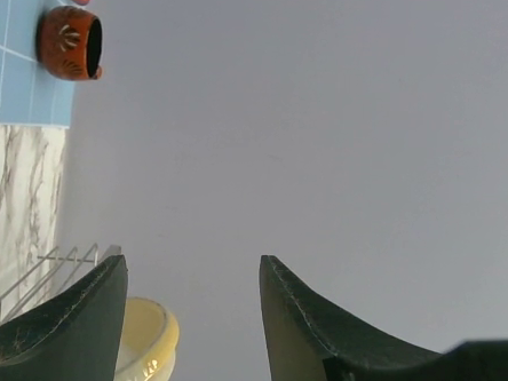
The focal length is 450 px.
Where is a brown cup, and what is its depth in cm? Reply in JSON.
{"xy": [71, 31], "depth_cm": 48.6}
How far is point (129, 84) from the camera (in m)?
0.687
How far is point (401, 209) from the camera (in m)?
0.700
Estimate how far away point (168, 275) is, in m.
0.730
